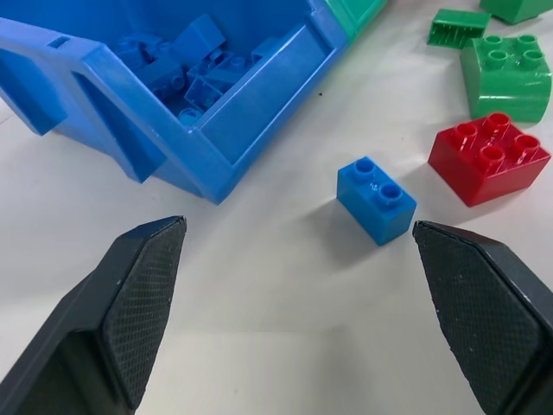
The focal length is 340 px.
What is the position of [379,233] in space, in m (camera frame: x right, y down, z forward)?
(0.041, 0.010, 0.136)

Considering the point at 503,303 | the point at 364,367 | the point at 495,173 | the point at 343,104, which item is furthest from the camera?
the point at 343,104

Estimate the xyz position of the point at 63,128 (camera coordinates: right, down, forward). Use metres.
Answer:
(-0.134, -0.051, 0.212)

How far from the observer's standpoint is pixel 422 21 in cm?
24.8

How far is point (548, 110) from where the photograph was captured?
6.94 inches

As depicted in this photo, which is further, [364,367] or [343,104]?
[343,104]

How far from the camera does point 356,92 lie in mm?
208

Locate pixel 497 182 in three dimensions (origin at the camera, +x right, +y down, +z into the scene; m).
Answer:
(0.090, -0.011, 0.138)

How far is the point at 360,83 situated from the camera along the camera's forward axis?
0.212m

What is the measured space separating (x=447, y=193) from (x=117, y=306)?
14.2 cm

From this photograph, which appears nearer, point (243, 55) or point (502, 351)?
point (502, 351)

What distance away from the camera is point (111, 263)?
0.069 metres

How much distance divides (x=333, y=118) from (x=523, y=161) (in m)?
0.095

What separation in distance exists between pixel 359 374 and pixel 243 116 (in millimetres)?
110

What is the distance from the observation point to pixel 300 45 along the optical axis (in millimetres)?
172

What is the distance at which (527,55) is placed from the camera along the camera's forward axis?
175mm

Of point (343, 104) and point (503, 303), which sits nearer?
point (503, 303)

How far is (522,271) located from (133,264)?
0.079m

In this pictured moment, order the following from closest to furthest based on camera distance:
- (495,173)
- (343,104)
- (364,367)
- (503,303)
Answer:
1. (503,303)
2. (364,367)
3. (495,173)
4. (343,104)

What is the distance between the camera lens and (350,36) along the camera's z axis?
19.1 cm

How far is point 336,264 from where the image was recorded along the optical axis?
0.452 feet

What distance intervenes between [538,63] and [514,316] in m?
0.168

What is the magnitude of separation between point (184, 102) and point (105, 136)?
0.081 meters
